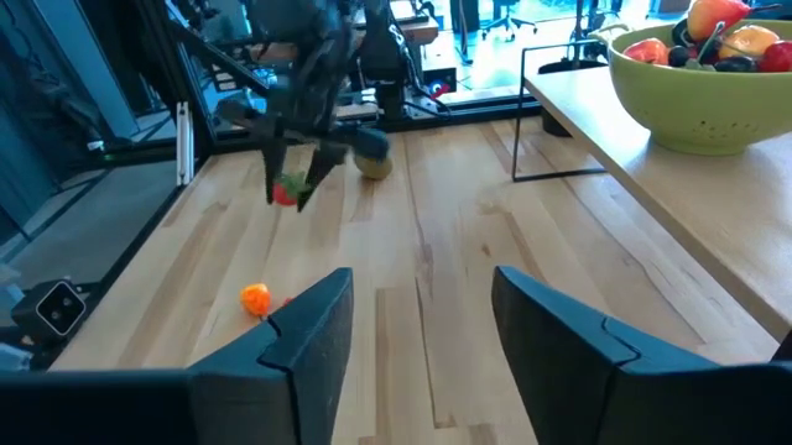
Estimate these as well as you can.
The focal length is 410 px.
1. Please say if the lime-green bowl at 712,74 is on the left or right of the tool. Answer in a sentence.
For alignment with the lime-green bowl at 712,74, the direction of travel is right.
2. Tell me the distance from the camera to the lime-green bowl at 712,74. Answer in a sentence.
The lime-green bowl at 712,74 lies at roughly 23.3 cm from the camera.
3. In the wrist camera, up or down from the end effector centerline, how far is the lime-green bowl at 712,74? Answer in a sentence.
In the end effector frame, the vertical misalignment between the approach axis and the lime-green bowl at 712,74 is 5.5 cm up.
